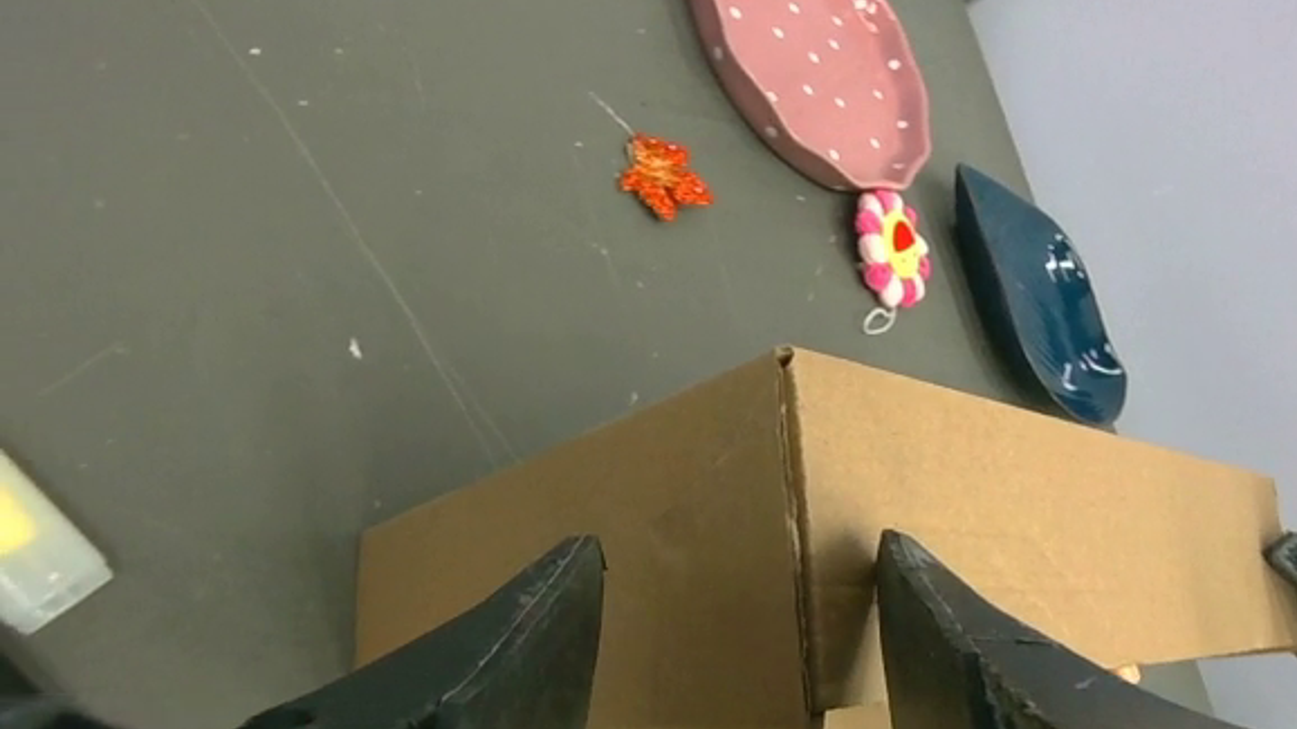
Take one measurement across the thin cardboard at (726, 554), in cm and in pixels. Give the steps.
Physical size: about 26.9 cm
Opposite edges: (357, 621), (1221, 466)
Size in the image = sqrt((1221 - 357)^2 + (621 - 466)^2) = 878 px
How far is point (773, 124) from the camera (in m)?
0.457
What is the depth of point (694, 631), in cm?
15.0
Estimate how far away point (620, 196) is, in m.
0.389
